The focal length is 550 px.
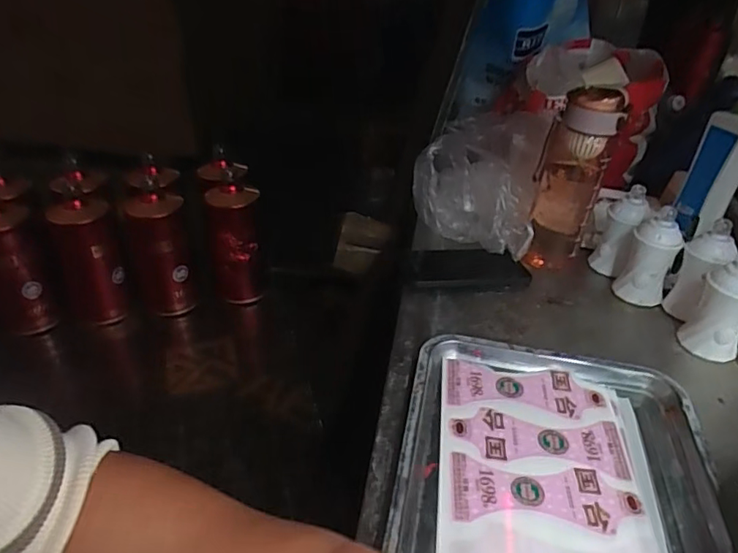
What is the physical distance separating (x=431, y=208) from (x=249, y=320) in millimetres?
356

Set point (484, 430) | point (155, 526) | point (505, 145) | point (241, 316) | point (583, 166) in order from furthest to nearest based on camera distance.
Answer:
point (241, 316) > point (505, 145) > point (583, 166) > point (484, 430) > point (155, 526)

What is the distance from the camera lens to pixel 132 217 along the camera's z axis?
785mm

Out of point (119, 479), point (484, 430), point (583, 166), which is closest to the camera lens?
point (119, 479)

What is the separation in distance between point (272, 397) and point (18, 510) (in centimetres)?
42.9

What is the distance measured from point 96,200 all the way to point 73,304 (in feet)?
0.53

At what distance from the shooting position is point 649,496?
44.5cm

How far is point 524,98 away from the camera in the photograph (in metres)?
0.91

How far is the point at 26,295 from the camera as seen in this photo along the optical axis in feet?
2.66

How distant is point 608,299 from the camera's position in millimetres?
692

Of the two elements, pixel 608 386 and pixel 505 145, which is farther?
pixel 505 145

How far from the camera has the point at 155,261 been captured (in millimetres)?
820

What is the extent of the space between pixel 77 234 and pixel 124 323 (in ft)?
0.52

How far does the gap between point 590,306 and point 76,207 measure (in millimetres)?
707

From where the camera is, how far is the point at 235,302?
88.9 centimetres

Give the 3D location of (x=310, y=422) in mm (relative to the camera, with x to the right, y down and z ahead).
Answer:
(-73, 184, 687)

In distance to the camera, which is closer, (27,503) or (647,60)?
(27,503)

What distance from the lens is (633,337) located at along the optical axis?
62.7cm

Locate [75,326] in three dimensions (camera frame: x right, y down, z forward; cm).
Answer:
(-44.7, 7.7, 83.4)

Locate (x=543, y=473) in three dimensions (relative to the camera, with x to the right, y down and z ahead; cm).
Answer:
(14.6, 16.5, 45.8)

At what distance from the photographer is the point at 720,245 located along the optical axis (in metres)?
0.61

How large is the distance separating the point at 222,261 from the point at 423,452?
51.2 centimetres

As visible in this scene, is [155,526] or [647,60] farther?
[647,60]
